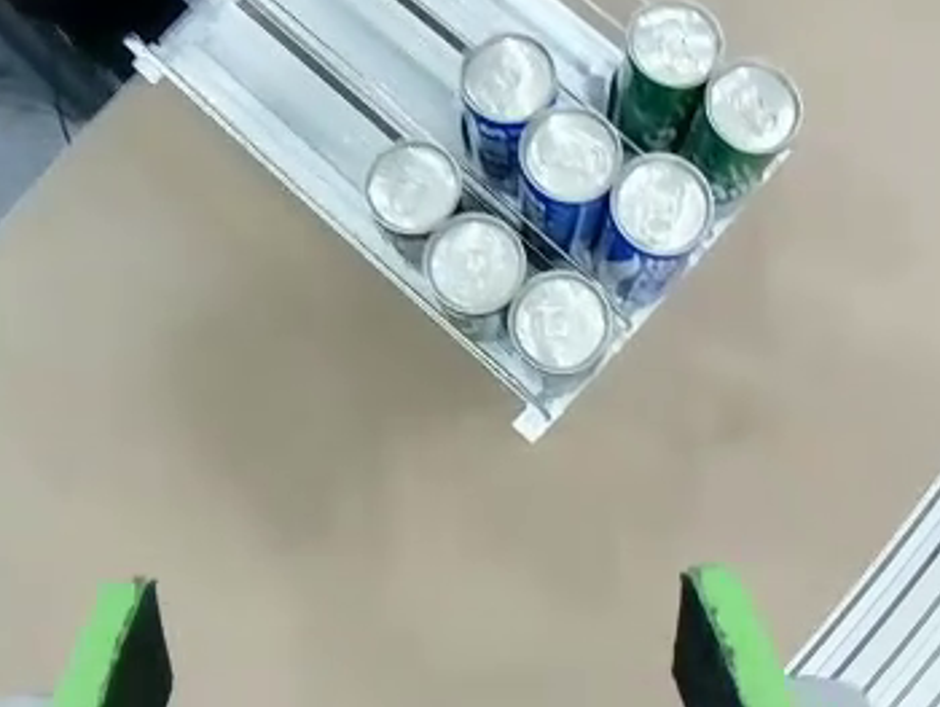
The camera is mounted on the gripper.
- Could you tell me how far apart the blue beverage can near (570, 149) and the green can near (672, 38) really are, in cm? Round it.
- The distance from the blue beverage can near (570, 149) to the green can near (672, 38) is 8cm.
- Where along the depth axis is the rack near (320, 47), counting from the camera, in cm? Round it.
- The camera sees the rack near (320, 47) at a depth of 65cm.
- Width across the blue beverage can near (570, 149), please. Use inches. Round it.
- The physical width of the blue beverage can near (570, 149) comes out to 2in.
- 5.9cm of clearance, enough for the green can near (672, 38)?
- yes
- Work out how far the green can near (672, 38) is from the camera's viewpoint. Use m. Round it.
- Looking through the camera, the green can near (672, 38) is about 0.49m away.
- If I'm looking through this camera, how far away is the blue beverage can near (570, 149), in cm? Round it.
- The camera is separated from the blue beverage can near (570, 149) by 48cm.
